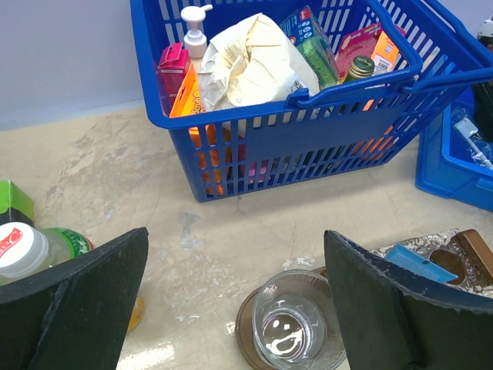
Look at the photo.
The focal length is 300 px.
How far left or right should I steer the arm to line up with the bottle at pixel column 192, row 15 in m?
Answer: left by 0.062
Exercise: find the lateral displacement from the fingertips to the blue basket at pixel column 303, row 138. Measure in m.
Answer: right by 0.072
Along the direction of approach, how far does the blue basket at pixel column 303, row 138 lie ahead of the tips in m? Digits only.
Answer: 0.200
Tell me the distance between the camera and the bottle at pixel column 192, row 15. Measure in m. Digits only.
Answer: 0.370
